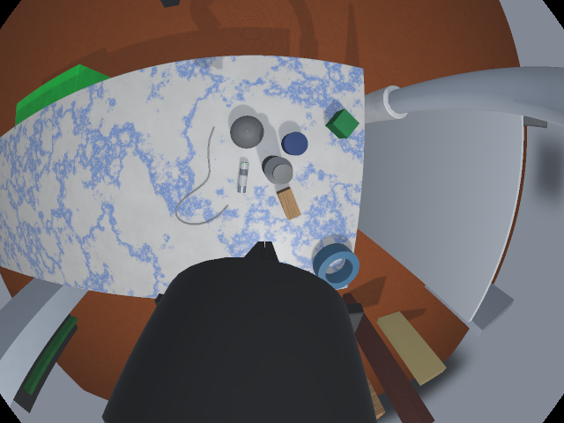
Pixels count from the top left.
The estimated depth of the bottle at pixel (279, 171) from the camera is twelve inches.
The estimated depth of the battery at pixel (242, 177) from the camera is seventeen inches.
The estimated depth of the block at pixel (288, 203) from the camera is eighteen inches.
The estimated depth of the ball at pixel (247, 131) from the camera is fourteen inches.
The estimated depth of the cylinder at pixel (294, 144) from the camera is sixteen inches.
